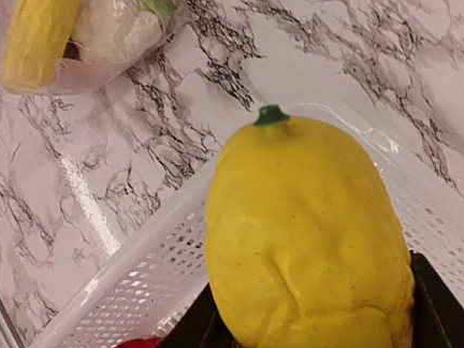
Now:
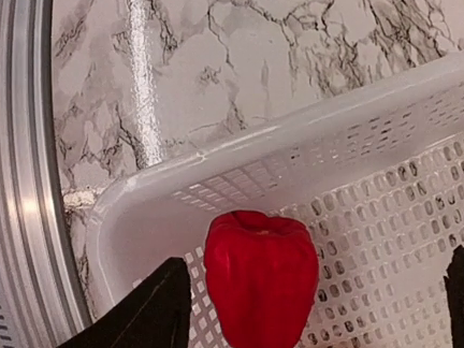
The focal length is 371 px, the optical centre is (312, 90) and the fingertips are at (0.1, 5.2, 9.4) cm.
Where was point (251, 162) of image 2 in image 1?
[79, 324]
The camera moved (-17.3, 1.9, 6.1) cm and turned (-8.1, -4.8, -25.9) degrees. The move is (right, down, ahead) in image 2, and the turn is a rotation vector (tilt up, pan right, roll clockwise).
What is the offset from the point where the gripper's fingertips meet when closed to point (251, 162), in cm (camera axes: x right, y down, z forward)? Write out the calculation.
Same point in image 1: (79, 324)
Lens distortion: too large to triangulate
Estimated depth ≈ 16.4 cm
Right of the camera = (x − centre x) × depth / focal length = (251 − 312) × 16.4 / 371 = -2.7 cm
Down from the camera = (y − centre y) × depth / focal length = (162 − 90) × 16.4 / 371 = 3.2 cm
From the fingertips = (right, down, depth) − fingertips = (-2.7, 3.2, 16.4) − (0.1, 5.2, 9.4) = (-2.8, -2.0, 7.0) cm
Between the fingers? no
